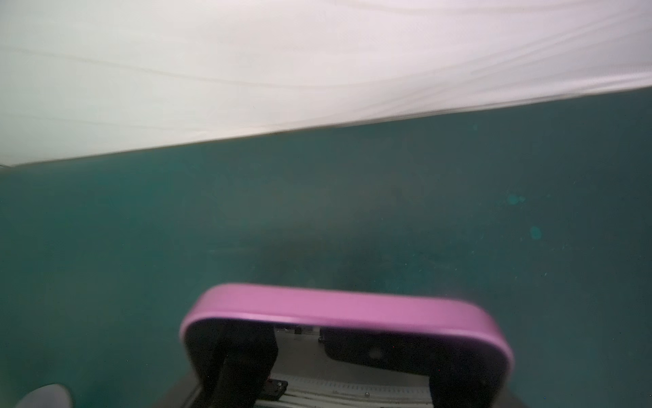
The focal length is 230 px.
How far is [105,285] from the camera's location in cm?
30.9

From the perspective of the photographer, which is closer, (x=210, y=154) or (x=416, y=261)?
(x=416, y=261)

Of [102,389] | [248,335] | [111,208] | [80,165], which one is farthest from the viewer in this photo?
[80,165]

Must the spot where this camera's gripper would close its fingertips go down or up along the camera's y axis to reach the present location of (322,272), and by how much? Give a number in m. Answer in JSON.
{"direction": "down", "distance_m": 0.038}

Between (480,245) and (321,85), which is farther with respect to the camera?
(321,85)

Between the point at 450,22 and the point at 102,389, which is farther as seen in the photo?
the point at 102,389

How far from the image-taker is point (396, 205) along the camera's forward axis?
0.999ft

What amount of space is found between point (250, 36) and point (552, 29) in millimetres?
334

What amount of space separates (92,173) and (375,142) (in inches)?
18.48

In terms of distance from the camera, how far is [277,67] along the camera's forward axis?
274 mm

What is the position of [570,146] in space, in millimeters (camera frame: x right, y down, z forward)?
(314, -63, 308)

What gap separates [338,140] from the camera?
35.0 cm

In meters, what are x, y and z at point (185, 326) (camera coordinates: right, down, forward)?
(-0.032, 0.025, 0.047)

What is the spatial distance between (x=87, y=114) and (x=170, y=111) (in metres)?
0.113

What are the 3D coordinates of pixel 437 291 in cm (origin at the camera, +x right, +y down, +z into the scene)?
(11.5, 10.3, 26.4)

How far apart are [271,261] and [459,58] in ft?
1.101

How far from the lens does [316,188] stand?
325 millimetres

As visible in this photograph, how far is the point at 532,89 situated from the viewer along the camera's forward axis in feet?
1.097

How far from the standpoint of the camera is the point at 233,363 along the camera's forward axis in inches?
2.59

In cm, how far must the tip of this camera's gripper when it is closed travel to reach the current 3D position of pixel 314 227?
21.3

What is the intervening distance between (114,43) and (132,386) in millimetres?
354

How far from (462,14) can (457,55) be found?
1.96 inches

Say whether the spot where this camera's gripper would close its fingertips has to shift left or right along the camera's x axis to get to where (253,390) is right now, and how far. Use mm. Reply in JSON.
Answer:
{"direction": "left", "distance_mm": 26}

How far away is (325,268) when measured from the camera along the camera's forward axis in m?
0.286

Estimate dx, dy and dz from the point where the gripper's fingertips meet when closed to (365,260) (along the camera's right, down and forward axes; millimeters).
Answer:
(36, 24, 190)

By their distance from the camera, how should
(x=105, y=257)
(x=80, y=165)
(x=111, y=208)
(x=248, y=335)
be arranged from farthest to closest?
(x=80, y=165) → (x=111, y=208) → (x=105, y=257) → (x=248, y=335)

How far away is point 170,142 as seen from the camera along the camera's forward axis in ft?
1.250
